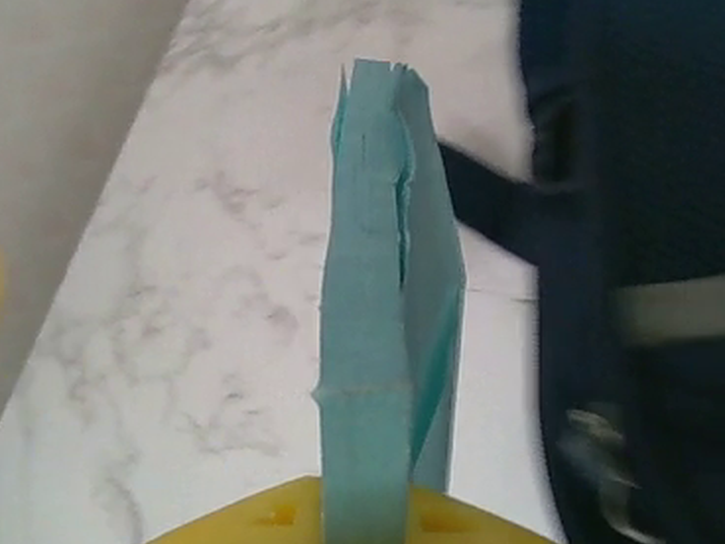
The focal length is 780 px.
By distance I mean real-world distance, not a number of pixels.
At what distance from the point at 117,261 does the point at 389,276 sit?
0.464 m

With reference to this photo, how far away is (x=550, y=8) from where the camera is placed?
0.783ft

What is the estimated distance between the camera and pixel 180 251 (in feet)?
1.467

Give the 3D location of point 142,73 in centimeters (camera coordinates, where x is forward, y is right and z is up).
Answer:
(62.6, -18.0, 16.3)

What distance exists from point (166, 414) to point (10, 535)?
16.3 centimetres

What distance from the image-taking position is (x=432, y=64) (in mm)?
338

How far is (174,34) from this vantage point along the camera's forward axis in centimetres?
57.5

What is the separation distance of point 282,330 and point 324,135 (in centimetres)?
10.0

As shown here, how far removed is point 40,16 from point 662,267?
564 millimetres

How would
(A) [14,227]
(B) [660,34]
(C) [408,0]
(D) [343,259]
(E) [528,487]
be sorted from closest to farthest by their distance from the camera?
(D) [343,259]
(B) [660,34]
(E) [528,487]
(C) [408,0]
(A) [14,227]

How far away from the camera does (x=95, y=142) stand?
613 millimetres

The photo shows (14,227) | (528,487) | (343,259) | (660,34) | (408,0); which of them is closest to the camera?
(343,259)

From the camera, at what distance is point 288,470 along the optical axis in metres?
0.313

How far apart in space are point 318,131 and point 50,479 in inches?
10.39

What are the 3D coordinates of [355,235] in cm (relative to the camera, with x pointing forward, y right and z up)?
(7.6, -0.1, 0.4)

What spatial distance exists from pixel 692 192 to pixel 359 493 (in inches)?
3.42

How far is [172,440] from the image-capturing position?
0.382 m

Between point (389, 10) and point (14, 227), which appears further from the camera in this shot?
point (14, 227)

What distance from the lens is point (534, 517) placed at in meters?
0.229

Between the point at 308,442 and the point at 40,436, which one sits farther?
the point at 40,436

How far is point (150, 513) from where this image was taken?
14.70 inches

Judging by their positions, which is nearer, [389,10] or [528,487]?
[528,487]

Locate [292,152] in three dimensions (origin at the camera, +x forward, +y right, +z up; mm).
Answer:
(395, -36, 61)
